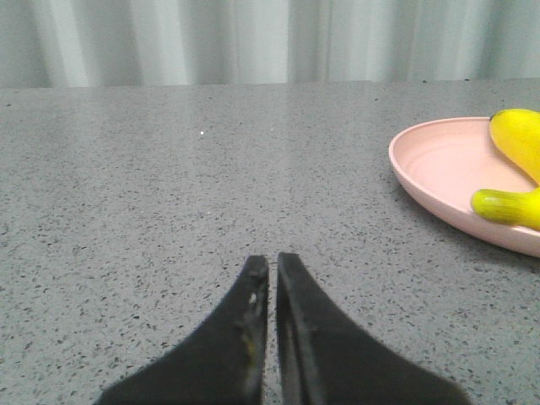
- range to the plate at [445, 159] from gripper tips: 28.4 centimeters
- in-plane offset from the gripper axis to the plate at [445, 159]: 15.1 centimeters to the right, 3.1 centimeters down
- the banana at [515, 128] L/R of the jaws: right
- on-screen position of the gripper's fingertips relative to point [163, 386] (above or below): above
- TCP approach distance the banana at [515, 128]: 22.1 centimeters
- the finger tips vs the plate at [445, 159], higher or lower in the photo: lower
